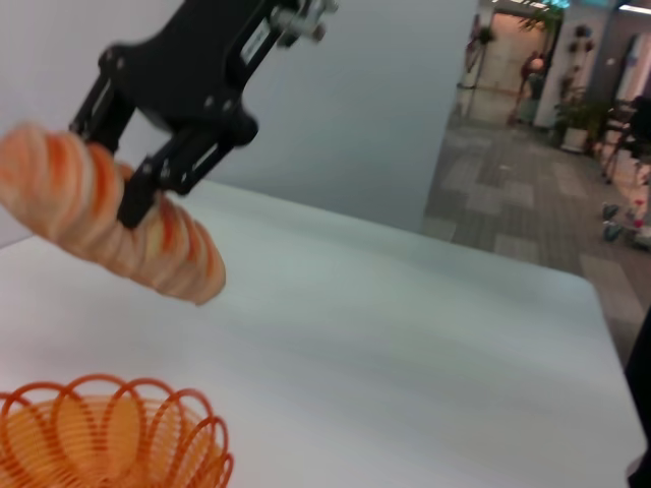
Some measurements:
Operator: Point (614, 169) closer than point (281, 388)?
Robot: No
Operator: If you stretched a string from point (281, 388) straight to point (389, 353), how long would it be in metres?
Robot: 0.116 m
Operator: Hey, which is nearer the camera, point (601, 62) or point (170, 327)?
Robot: Point (170, 327)
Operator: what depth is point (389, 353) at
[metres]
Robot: 0.520 m
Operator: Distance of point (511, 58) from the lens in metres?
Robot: 5.467 m
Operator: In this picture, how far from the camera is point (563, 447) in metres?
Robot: 0.436 m
